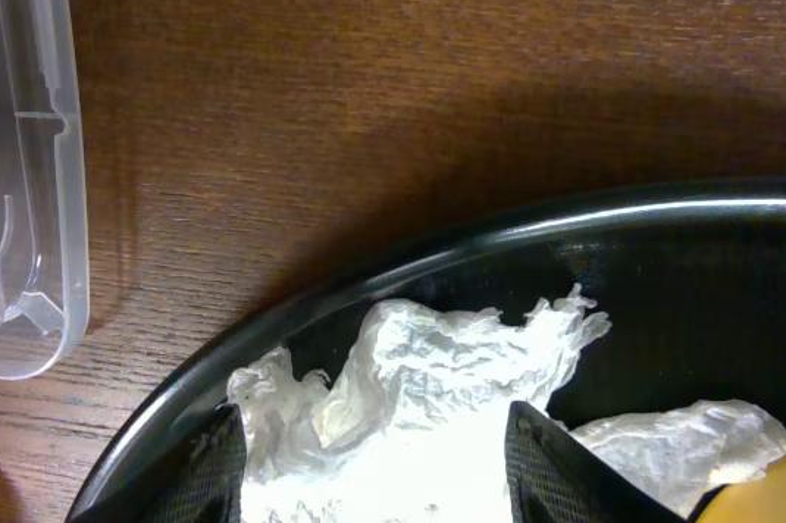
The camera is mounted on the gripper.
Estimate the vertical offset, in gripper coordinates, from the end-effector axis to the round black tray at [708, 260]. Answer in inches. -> 0.9 inches up
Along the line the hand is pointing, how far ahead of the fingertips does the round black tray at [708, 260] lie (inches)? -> Approx. 1.1 inches
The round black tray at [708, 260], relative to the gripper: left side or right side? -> Right
